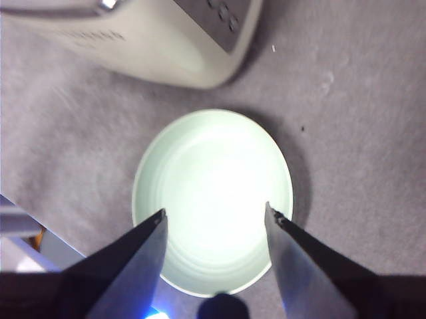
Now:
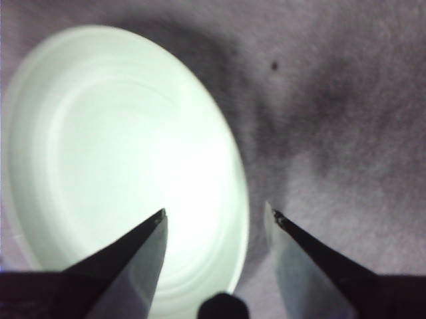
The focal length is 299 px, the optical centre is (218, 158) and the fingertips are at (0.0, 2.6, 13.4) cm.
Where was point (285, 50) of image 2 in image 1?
[308, 120]
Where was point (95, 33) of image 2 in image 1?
[201, 114]
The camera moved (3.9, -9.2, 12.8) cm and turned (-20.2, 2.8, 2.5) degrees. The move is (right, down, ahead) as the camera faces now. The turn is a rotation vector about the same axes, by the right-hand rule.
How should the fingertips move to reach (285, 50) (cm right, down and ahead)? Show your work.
Match in image 1: (308, 120)
Lens distortion: small
With the camera's turn undone = (308, 120) rotated by (20.2, -2.8, -2.5) degrees = (297, 0)
Parallax in y = 0 - 50 = -50 px
Pixels from centre = 0 - 158 = -158 px
Depth = (focal length * move down - pixels from centre * move ahead) / parallax = (299 * (-9.2) - (-158) * 12.8) / (-50) = (-2750.8 - (-2022.4)) / (-50) = -728.4 / (-50) = 14.6 cm
Right of the camera = (x - centre x) * depth / focal length = (285 - 218) * 14.6 / 299 = 3.3 cm
Down from the camera = (y - centre y) * depth / focal length = (50 - 158) * 14.6 / 299 = -5.3 cm
From the fingertips = (right, down, depth) - fingertips = (3.3, -5.3, 14.6) - (0.0, 2.6, 13.4) = (3.3, -7.9, 1.2) cm
Between the fingers? no
